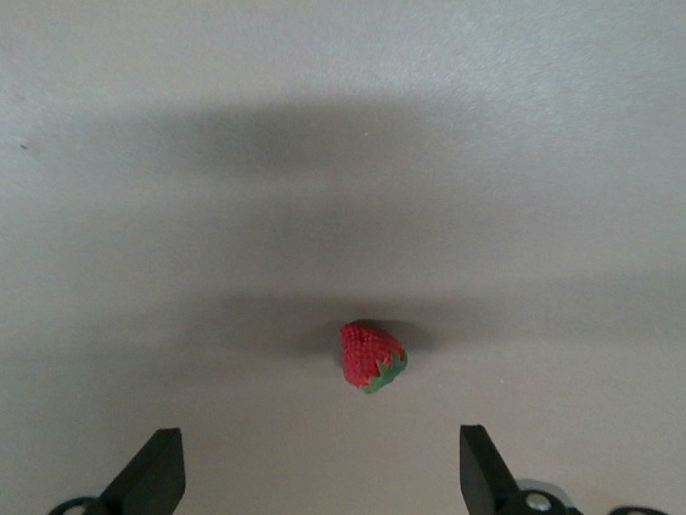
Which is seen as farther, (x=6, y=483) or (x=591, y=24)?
(x=6, y=483)

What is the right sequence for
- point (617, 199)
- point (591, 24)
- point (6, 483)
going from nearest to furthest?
point (591, 24)
point (617, 199)
point (6, 483)

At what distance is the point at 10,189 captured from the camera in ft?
0.839

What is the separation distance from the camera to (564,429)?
26.5cm

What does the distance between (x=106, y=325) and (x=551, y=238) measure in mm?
251

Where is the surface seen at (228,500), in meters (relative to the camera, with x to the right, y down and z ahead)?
(-0.075, 0.160, 0.307)

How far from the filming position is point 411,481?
28.7cm

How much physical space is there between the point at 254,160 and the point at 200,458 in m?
0.192

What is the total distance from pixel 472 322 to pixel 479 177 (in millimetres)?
77

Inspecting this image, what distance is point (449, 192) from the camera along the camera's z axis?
0.762 ft

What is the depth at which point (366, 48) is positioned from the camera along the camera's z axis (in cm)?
21.6

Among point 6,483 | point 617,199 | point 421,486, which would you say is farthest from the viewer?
point 6,483

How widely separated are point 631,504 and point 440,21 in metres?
0.297

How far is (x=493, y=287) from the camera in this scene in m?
0.244

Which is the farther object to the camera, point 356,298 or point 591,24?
point 356,298

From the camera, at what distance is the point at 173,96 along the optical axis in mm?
232

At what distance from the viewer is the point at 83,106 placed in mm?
238

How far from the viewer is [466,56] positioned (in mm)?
213

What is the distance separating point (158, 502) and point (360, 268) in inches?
5.81

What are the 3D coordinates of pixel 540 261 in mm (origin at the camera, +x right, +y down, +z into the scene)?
(101, 2, 238)

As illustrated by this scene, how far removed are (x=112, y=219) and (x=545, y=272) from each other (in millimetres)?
230

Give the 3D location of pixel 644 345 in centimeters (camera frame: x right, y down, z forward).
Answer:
(16.1, 4.7, 24.5)
